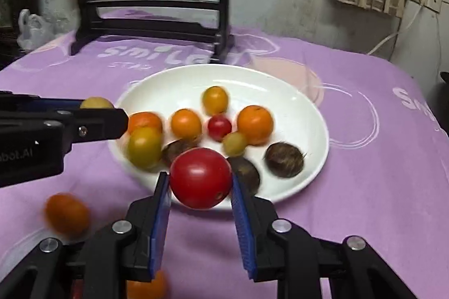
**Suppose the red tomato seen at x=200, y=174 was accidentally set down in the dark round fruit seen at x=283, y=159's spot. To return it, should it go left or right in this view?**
left

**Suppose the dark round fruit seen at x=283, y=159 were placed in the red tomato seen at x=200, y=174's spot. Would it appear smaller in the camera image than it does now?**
no

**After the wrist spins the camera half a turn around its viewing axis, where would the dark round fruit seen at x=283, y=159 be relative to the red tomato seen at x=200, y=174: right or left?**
left

